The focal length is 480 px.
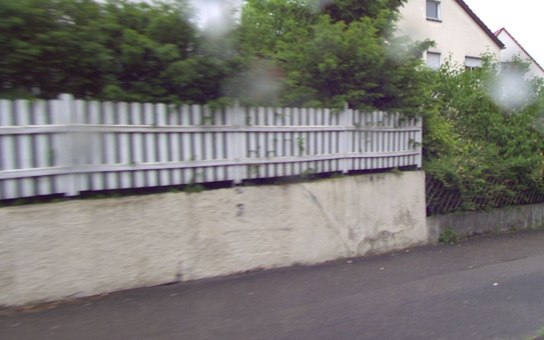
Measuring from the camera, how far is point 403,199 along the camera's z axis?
7.53 meters

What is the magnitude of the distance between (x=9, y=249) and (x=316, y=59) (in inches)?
176

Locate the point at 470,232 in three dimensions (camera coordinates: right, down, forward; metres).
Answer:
(3.78, 1.15, 8.73)

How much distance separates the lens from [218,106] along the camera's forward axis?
5504mm

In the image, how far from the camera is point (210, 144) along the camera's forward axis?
5.61 metres

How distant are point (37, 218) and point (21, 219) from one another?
12cm

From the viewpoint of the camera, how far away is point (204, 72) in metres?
5.46

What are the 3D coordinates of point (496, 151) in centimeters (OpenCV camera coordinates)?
(447, -35, 908)

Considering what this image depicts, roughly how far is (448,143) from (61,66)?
265 inches

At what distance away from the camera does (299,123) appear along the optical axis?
6262mm

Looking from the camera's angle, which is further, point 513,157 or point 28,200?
point 513,157

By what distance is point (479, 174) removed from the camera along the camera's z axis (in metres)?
8.95

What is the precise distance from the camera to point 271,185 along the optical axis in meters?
6.02

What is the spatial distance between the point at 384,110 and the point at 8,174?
5.10 meters

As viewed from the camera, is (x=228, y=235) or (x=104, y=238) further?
(x=228, y=235)

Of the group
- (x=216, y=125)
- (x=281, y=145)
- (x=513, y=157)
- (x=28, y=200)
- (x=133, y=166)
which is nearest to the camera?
(x=28, y=200)

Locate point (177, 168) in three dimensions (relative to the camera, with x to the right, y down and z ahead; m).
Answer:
(-1.03, -0.01, 5.38)

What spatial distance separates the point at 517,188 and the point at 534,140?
1.10m

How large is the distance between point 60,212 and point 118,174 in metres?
1.17

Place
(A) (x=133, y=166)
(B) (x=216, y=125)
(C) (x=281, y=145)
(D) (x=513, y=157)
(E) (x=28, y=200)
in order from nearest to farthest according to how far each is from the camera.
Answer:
(E) (x=28, y=200) → (A) (x=133, y=166) → (B) (x=216, y=125) → (C) (x=281, y=145) → (D) (x=513, y=157)

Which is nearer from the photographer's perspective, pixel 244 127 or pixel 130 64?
pixel 130 64

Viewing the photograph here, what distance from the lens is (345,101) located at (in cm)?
660

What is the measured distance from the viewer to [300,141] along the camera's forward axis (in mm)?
6312
